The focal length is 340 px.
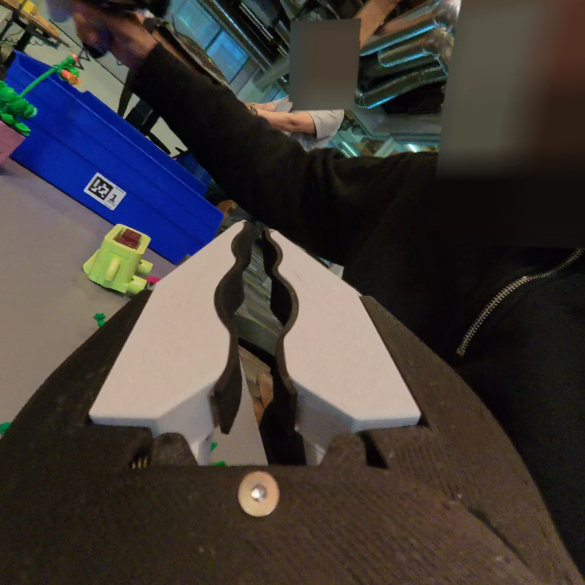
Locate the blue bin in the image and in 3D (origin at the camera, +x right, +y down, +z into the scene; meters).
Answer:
[103, 153], at (-0.227, -0.167, 0.376)

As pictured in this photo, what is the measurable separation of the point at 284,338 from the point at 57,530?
51 mm

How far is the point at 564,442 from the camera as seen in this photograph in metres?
0.22

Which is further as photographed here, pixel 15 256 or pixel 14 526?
pixel 15 256

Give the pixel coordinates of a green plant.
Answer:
[8, 102]

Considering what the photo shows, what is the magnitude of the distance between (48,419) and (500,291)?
303mm

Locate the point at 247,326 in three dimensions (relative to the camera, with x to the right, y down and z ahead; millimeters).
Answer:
(-73, 51, 537)

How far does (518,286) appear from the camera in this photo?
276 mm

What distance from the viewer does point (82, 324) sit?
238mm

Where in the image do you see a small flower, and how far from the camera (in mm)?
[66,73], 293 mm

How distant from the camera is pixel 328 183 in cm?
45.0

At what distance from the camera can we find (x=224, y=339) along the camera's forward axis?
0.264ft

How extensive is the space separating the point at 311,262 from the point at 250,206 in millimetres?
417

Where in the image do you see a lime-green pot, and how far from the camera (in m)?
(118, 258), 0.282 m

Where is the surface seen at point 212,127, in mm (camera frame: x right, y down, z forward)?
(-114, -232, 451)

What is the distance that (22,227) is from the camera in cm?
27.3

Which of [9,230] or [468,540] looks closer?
[468,540]

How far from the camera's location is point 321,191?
45.6 centimetres

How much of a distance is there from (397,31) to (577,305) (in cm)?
308.2

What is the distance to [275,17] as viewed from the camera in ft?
14.29
